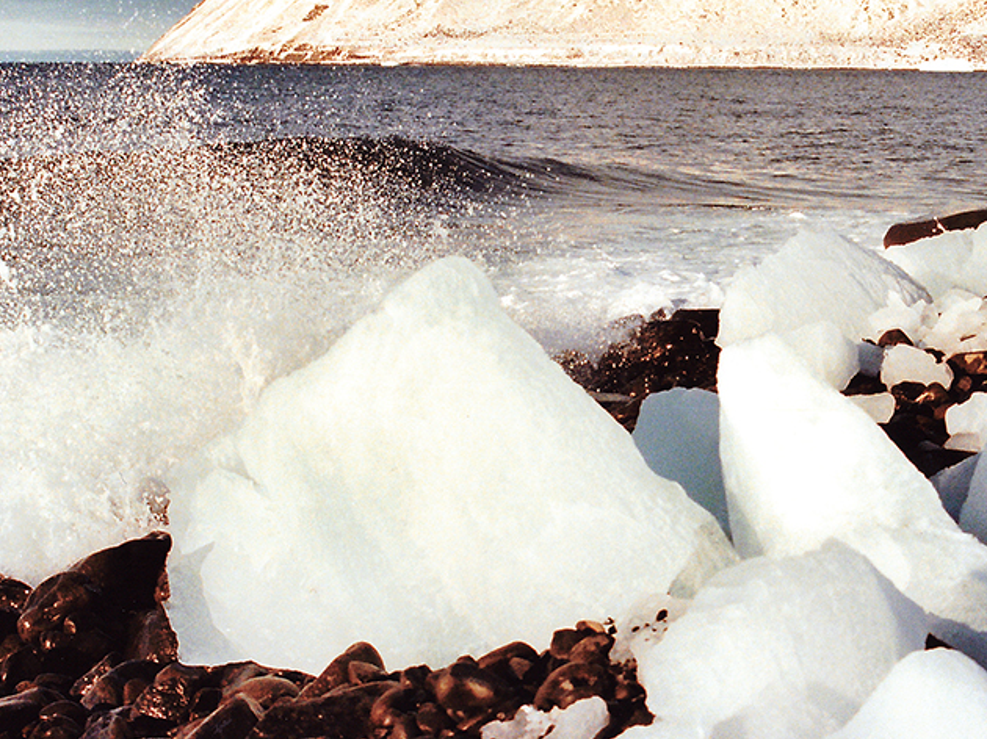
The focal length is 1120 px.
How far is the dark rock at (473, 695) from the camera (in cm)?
268.4
